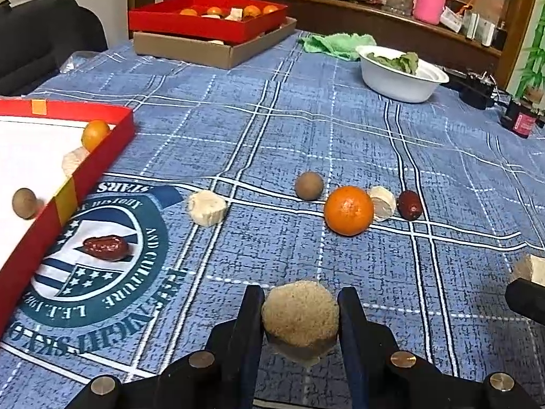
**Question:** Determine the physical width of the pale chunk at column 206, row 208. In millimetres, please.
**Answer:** 27mm

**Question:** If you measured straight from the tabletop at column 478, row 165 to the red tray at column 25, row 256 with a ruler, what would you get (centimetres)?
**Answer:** 43.9cm

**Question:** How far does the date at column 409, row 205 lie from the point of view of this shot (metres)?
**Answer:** 0.248m

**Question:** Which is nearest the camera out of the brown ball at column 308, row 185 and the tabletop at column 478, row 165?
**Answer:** the brown ball

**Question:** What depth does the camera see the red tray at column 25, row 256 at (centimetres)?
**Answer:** 15.2cm

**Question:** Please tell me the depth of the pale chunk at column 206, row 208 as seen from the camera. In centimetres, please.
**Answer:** 21.6cm

